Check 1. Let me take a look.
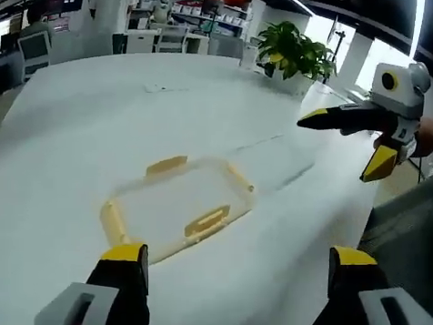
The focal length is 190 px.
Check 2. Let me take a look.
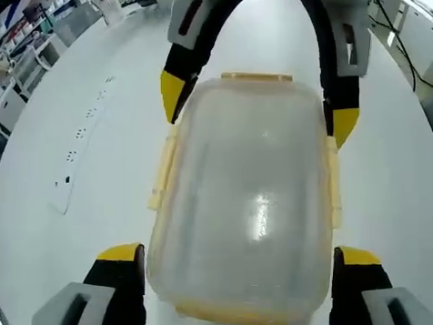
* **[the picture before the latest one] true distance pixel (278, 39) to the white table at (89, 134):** 77 cm
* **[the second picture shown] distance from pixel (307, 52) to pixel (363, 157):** 21 cm
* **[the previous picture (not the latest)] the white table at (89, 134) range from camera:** 30 cm
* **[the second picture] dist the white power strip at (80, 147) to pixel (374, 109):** 45 cm
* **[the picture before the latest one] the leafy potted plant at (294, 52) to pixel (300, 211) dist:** 69 cm
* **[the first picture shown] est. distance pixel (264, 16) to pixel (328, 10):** 246 cm
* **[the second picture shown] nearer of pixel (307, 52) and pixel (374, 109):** pixel (374, 109)
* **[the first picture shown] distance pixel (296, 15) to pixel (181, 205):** 737 cm
